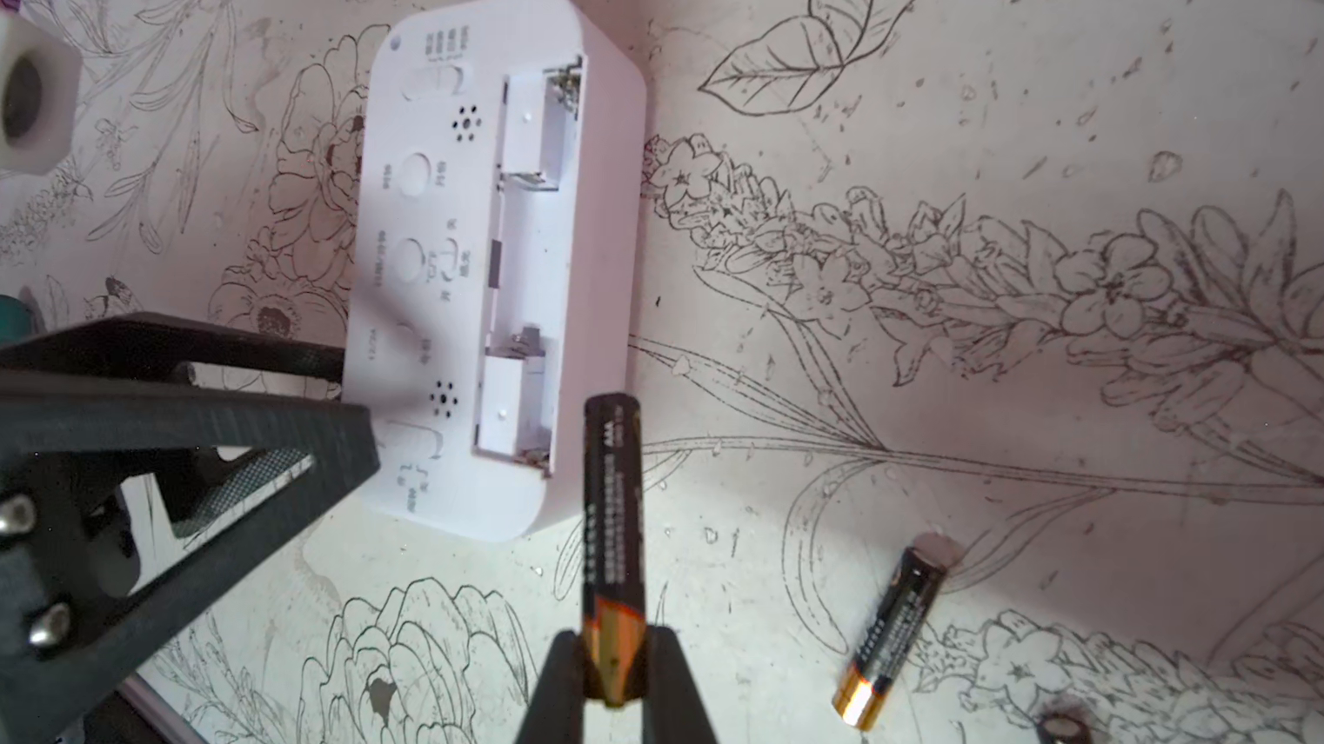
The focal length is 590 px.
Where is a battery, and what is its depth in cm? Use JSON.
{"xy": [879, 660], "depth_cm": 14.3}
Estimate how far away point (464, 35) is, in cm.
16.1
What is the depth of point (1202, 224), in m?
0.13
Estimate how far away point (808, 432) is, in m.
0.16
